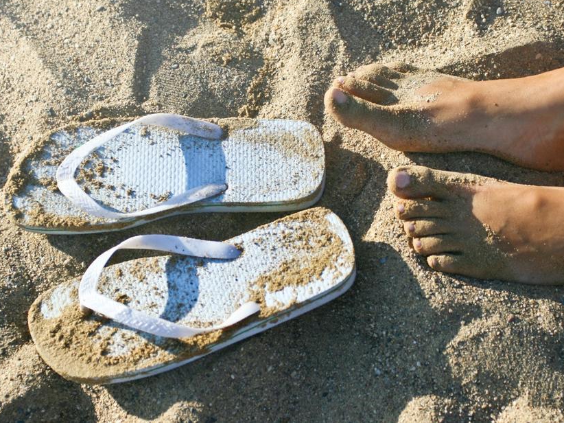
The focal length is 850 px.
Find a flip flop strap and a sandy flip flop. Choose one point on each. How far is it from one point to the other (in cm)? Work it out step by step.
Flip flop strap: pixel (143, 317), depth ≈ 62.8 cm
Sandy flip flop: pixel (189, 296), depth ≈ 65.3 cm
Difference in the image plane ≈ 3.2 cm
Depth difference = 65.3 - 62.8 = 2.5 cm
Total distance = sqrt(difference in the image plane^2 + depth difference^2) = sqrt(3.2^2 + 2.5^2) = 4.1 cm
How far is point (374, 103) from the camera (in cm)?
72.9
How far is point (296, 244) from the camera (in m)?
0.670
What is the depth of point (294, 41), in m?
0.778
